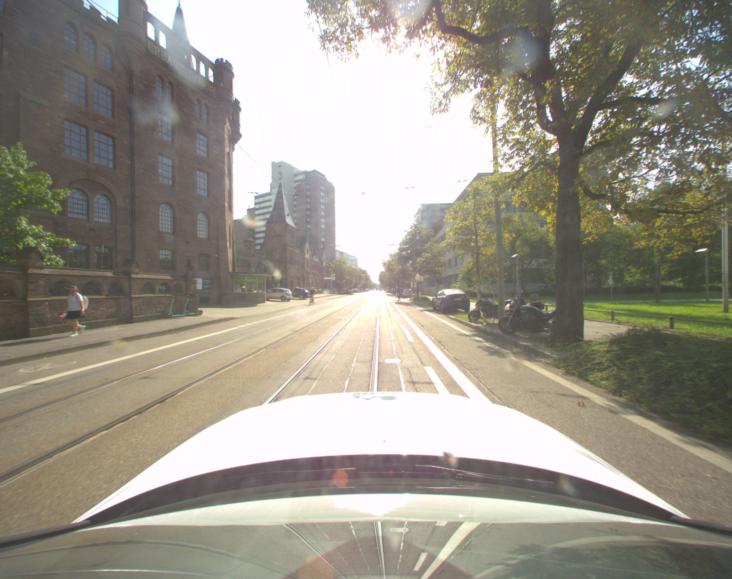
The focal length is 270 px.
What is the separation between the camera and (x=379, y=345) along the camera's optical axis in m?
7.44

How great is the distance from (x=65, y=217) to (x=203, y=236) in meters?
8.84

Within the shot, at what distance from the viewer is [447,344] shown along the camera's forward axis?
7527mm

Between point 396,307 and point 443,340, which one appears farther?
point 396,307

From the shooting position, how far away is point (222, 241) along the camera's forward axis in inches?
1040

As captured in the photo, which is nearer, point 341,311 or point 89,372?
point 89,372

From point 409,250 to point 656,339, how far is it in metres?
32.8

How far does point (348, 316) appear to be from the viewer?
15.4 metres

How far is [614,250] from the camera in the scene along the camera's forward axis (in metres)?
24.6

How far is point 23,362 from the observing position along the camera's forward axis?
21.1ft

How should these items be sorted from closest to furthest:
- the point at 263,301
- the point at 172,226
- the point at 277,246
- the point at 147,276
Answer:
the point at 147,276 < the point at 172,226 < the point at 263,301 < the point at 277,246

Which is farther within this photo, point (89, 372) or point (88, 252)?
point (88, 252)

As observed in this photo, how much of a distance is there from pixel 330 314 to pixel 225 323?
5.86 metres

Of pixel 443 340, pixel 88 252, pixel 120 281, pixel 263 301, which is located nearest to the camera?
pixel 443 340

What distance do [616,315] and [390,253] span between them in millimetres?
62223

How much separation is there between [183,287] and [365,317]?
10.5 metres

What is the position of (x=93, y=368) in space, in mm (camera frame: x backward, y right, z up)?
(-5569, -5652, -1611)

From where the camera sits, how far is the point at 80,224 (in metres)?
18.0

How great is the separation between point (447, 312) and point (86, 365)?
16467mm

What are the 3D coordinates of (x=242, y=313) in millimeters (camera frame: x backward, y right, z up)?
(-19405, -9120, -1762)

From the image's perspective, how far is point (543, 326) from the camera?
8276 millimetres

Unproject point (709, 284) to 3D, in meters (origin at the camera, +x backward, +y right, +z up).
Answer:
(-32.61, 40.26, 0.37)

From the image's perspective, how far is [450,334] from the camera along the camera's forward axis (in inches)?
363
